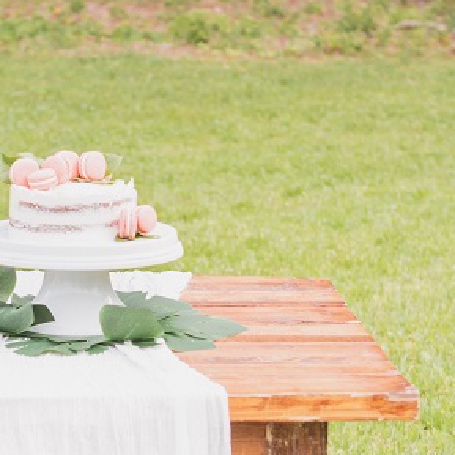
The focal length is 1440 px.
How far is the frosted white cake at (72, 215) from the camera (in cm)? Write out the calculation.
Opposite edges: (8, 209), (136, 202)
Physical size ≈ 23.1 cm
Size in the image = √((136 - 8)² + (209 - 202)²) = 128 px
Distance = focal length × physical size / size in the image = 1440 × 23.1 / 128 = 259.9 cm
